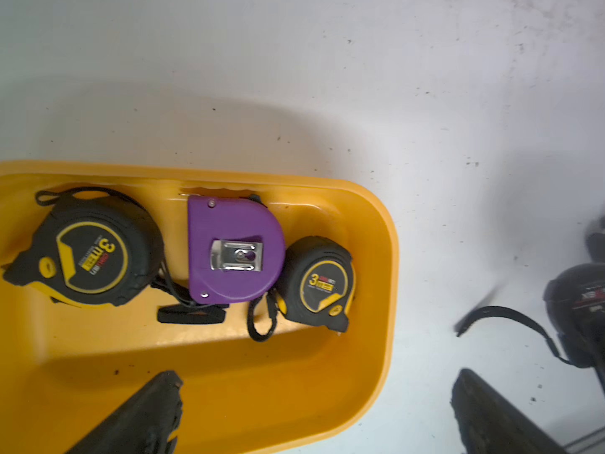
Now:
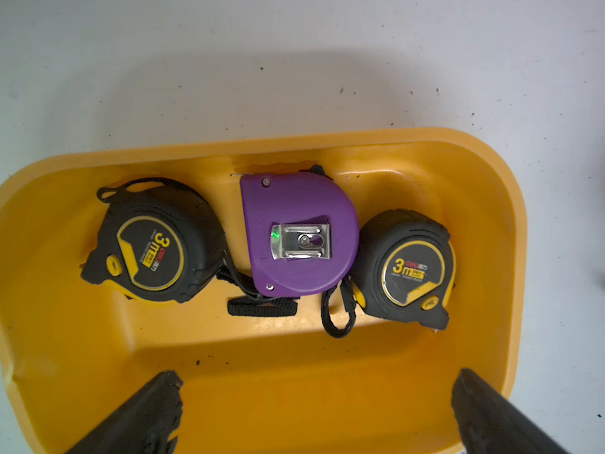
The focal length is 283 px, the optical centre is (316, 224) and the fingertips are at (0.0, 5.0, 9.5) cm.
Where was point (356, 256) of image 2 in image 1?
[281, 271]
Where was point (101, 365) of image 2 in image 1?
[7, 375]
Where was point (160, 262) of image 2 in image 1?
[101, 266]
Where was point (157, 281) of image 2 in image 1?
[95, 284]
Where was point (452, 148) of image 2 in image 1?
[354, 196]
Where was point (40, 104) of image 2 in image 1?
out of view
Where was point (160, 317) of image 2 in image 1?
[79, 326]
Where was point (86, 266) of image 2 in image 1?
[11, 267]
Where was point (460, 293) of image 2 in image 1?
[357, 303]
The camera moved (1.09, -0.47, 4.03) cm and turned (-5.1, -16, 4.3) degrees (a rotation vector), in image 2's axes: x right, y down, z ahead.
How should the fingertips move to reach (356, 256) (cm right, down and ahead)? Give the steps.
Same point in image 1: (281, 271)
Lens distortion: small, but non-square pixels can throw off triangulation
Estimated depth ≈ 16.8 cm
Right of the camera = (x - centre x) × depth / focal length = (356 - 316) × 16.8 / 283 = 2.4 cm
Down from the camera = (y - centre y) × depth / focal length = (256 - 224) × 16.8 / 283 = 1.9 cm
From the fingertips = (right, down, depth) - fingertips = (2.4, 1.9, 16.8) - (0.0, 5.0, 9.5) = (2.4, -3.1, 7.3) cm
Is that point where the fingertips would close? no
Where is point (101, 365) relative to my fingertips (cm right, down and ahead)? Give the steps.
Same point in image 1: (7, 375)
Lens distortion: small
Corrected for the turn = (7, 375) rotated by (5.1, 16, -4.3) degrees = (158, 332)
Parallax in x = 158 - 101 = 57 px
Pixels from centre = 158 - 316 = -158 px
Depth = (focal length × move right - pixels from centre × move ahead) / parallax = (283 × 1.09 - (-158) × 4.03) / 57 = (308.47 - (-636.74)) / 57 = 945.21 / 57 = 16.6 cm
Right of the camera ≈ -12.7 cm
Down from the camera ≈ 7.8 cm
From the fingertips = (right, down, depth) - fingertips = (-12.7, 7.8, 16.6) - (0.0, 5.0, 9.5) = (-12.7, 2.8, 7.1) cm
Is that point where the fingertips would close? no
